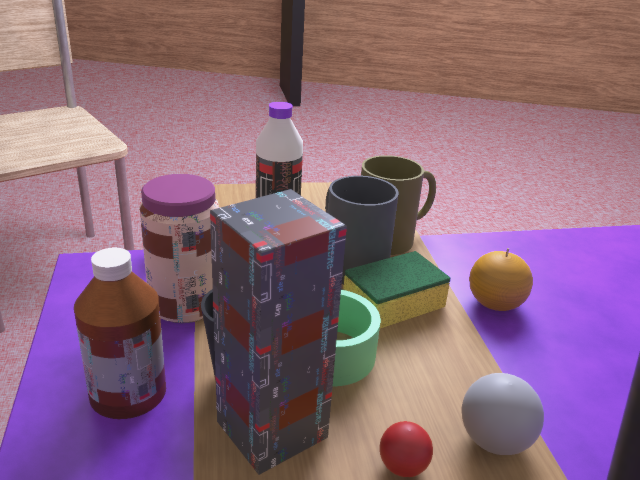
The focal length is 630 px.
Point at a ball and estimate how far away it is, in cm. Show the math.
Position in the image: (406, 449)
Opposite edges: (379, 449), (432, 449)
Apparent size = 432 − 379 = 53 px
True size ≈ 4.1 cm
Depth = focal length × true size / apparent size = 630 × 4.1 / 53 = 48.7 cm
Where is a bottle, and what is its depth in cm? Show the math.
Position in the image: (120, 338)
Opposite edges: (78, 337), (160, 329)
Apparent size = √((160 − 78)² + (337 − 329)²) = 82 px
True size ≈ 6.4 cm
Depth = focal length × true size / apparent size = 630 × 6.4 / 82 = 49.2 cm
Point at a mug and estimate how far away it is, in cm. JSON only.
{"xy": [364, 218], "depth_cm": 69.7}
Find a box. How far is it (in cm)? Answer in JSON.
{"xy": [275, 323], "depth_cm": 43.4}
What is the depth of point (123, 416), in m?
0.54
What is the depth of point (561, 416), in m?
0.58
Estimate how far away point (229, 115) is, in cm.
333.6
